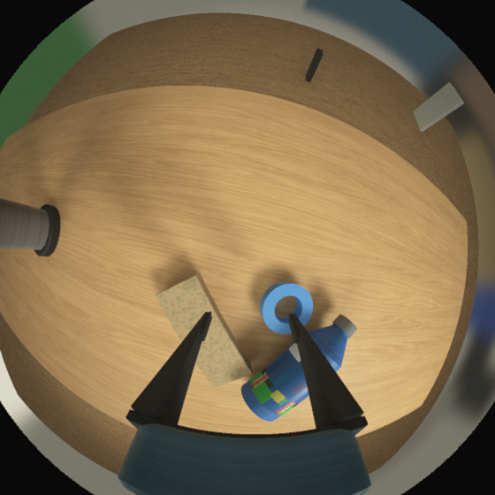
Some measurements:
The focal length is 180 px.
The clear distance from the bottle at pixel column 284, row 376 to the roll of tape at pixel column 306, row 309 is 0.007 m.
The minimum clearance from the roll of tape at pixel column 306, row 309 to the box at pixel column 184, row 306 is 0.040 m.
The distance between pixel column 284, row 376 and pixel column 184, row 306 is 0.126 m.
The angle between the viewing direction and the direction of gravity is 6°.
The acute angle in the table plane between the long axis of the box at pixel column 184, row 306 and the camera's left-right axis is 64°.
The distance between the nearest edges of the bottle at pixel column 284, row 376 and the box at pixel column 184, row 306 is 0.006 m.
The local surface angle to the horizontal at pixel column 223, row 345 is 0°.
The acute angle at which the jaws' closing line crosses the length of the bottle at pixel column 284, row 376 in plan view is 45°.
